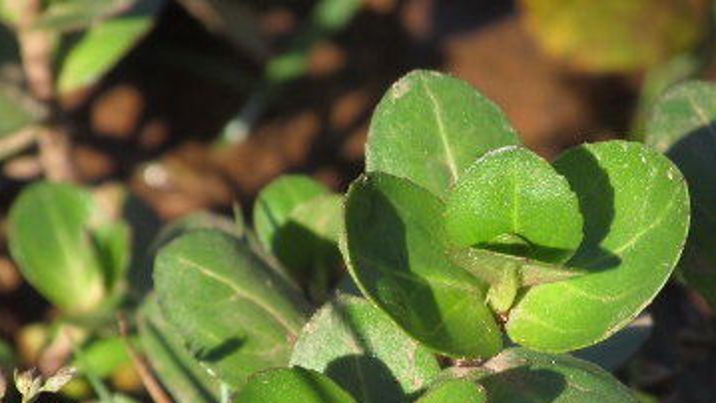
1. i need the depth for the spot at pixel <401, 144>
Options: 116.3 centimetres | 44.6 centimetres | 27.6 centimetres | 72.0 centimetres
27.6 centimetres
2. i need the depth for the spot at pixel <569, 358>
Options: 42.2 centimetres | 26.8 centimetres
26.8 centimetres
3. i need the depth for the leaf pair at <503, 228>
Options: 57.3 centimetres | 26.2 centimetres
26.2 centimetres
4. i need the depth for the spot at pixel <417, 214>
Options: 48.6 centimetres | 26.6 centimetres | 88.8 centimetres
26.6 centimetres
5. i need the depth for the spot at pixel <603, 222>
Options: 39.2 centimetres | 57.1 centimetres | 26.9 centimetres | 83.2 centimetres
26.9 centimetres
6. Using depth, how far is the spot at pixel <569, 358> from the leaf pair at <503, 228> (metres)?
0.020 metres
